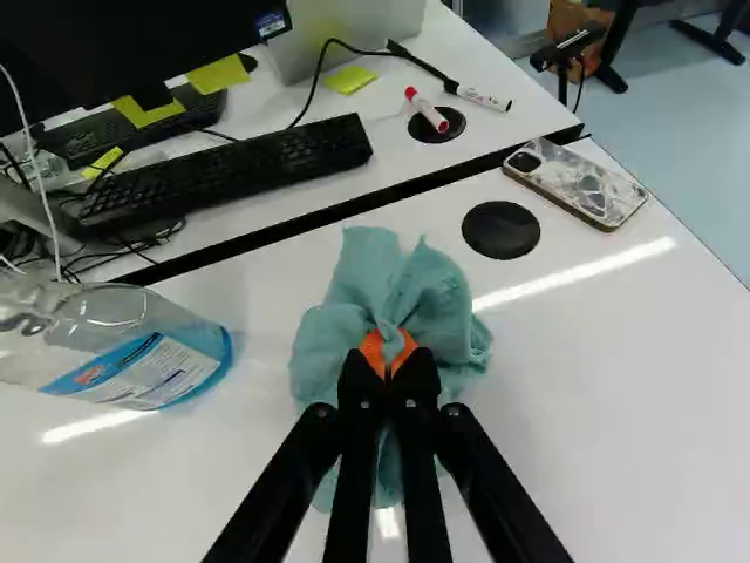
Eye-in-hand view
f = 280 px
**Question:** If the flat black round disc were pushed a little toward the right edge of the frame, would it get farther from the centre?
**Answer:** yes

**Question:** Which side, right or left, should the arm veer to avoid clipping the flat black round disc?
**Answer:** left

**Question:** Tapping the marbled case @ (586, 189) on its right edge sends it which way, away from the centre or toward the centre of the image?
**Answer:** toward the centre

